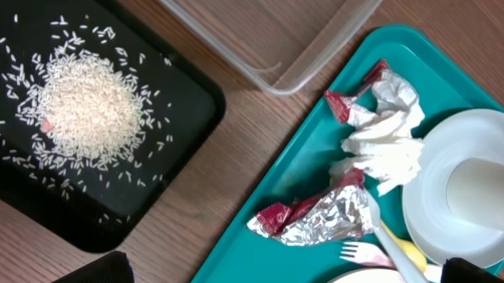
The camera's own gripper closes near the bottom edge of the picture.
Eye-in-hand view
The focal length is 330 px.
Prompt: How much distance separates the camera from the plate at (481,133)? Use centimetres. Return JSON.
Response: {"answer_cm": 38}

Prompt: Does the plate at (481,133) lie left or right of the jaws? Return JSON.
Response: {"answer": "right"}

